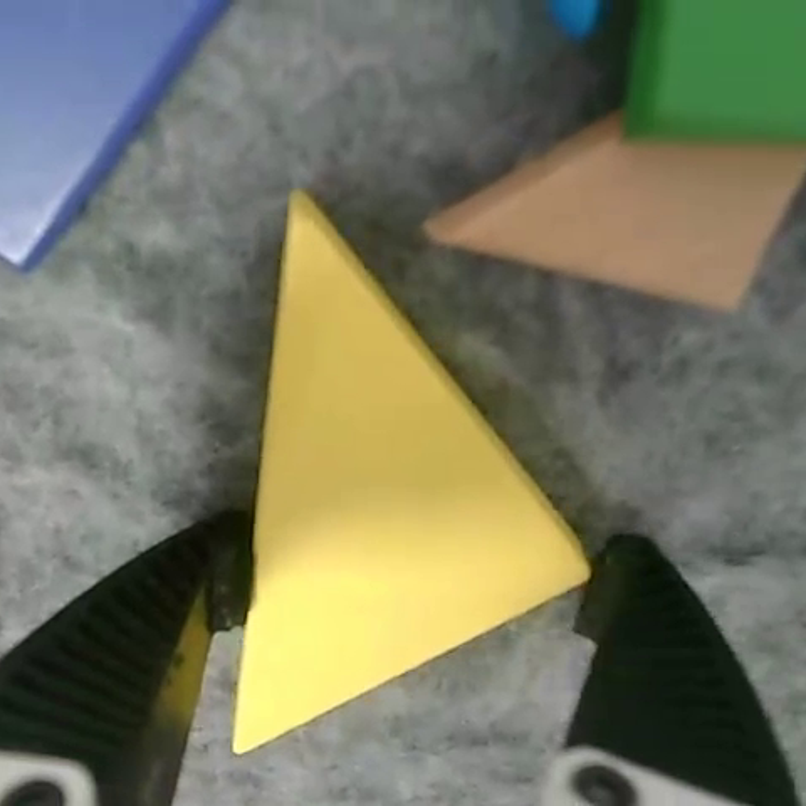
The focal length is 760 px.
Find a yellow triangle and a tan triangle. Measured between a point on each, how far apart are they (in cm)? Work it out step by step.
Yellow triangle: pixel (408, 538), depth ≈ 10.8 cm
Tan triangle: pixel (670, 219), depth ≈ 8.0 cm
Gap across the image ≈ 4.5 cm
Depth gap = 10.8 − 8.0 = 2.8 cm
Straight-line distance = √(gap across the image² + depth gap²) = √(4.5² + 2.8²) = 5.3 cm
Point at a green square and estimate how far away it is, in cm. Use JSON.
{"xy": [726, 71], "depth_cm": 6.6}
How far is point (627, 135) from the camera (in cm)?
7.4
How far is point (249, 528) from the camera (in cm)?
11.3
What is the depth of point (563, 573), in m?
0.11
